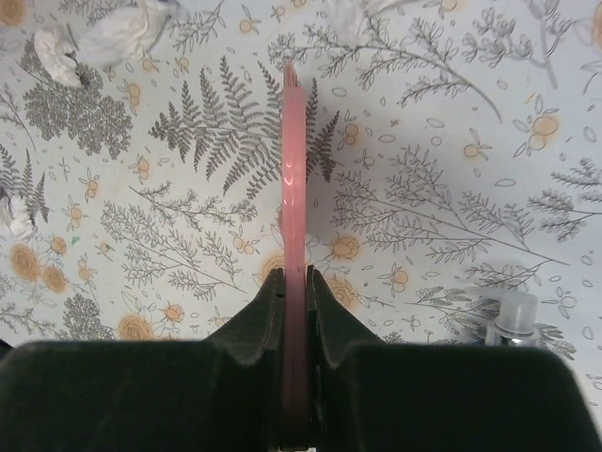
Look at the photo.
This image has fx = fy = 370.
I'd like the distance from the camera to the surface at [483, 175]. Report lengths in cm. 23.5cm
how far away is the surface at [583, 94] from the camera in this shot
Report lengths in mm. 210mm
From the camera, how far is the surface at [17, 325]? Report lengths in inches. 16.0in
